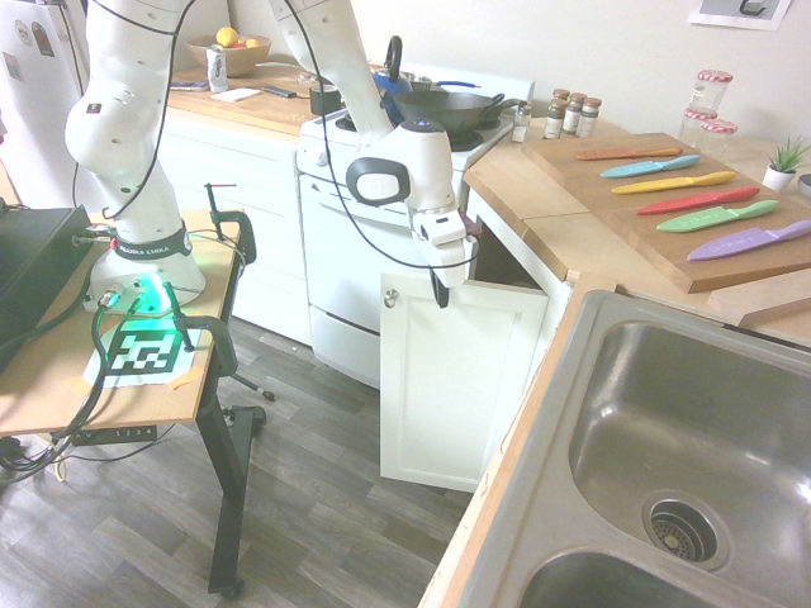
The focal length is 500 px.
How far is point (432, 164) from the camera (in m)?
0.791
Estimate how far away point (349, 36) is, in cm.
69.9
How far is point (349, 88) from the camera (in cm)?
82.2
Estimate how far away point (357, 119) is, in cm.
86.1
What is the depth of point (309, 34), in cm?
67.9
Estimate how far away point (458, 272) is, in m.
0.839
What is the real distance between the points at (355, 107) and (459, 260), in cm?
31.4
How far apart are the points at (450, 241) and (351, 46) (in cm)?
32.4
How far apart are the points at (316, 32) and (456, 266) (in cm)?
40.1
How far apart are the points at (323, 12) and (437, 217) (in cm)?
33.7
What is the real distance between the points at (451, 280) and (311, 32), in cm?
42.2
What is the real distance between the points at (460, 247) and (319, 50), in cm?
35.9
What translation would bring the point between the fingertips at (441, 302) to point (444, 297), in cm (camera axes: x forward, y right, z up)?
-1.7, 0.4, 1.0
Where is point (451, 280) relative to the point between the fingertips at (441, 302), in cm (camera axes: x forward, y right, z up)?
-14.2, 0.7, 3.6
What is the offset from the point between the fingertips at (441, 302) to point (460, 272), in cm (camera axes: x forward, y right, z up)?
-14.4, 2.2, 4.9
